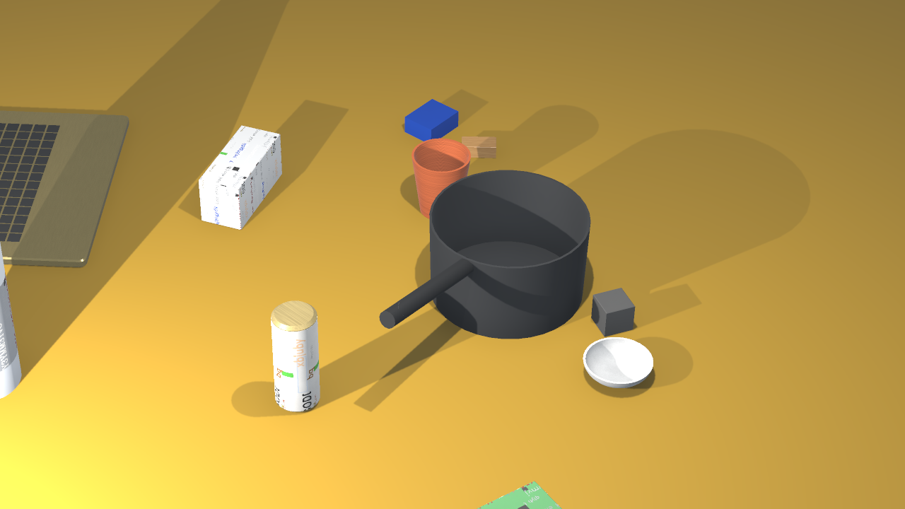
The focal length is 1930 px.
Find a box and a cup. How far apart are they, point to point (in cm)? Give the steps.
Box: at (240, 177), depth ≈ 252.2 cm
Cup: at (438, 168), depth ≈ 258.5 cm
Difference in the image plane ≈ 25.8 cm
Depth difference = 258.5 − 252.2 = 6.3 cm
Straight-line distance = √(difference in the image plane² + depth difference²) = √(25.8² + 6.3²) = 26.6 cm
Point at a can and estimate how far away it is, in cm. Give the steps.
Location: (295, 355)
Edges: (273, 357), (318, 355)
Span in pixels = √((318 − 273)² + (357 − 355)²) = 45 px
Actual span ≈ 5.2 cm
Depth = focal length × actual span / span in pixels = 1930 × 5.2 / 45 = 223.0 cm
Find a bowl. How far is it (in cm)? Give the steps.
Location: (618, 362)
Edges: (583, 362), (652, 362)
Span in pixels = 652 − 583 = 69 px
Actual span ≈ 8.4 cm
Depth = focal length × actual span / span in pixels = 1930 × 8.4 / 69 = 235.0 cm
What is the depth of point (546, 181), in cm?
245.6
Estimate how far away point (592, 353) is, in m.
2.344
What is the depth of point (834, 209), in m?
2.604
